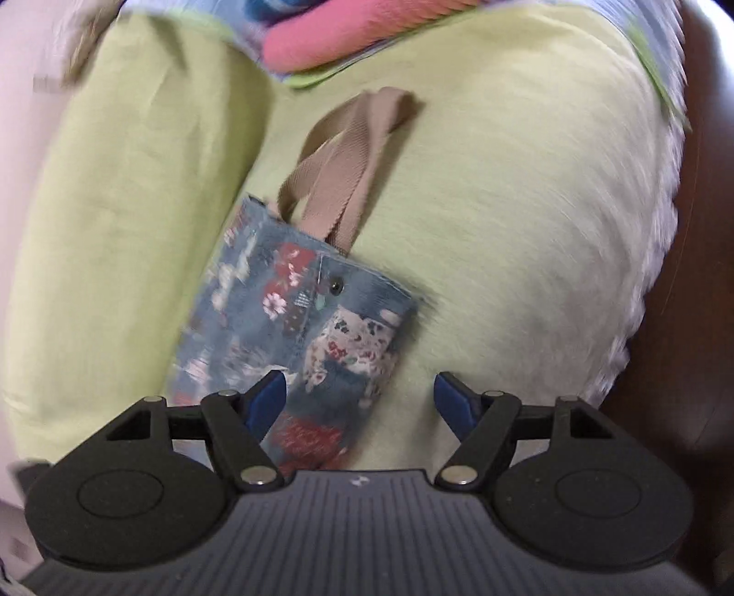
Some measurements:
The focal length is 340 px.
point (91, 204) depth beyond point (235, 422) ... 39.0 centimeters.
lens-to-point (108, 105) distance ... 42.0 centimeters.
d(point (91, 204), point (460, 409)) ... 66.6 centimeters.
measured depth of point (198, 149) ... 49.6 centimeters.
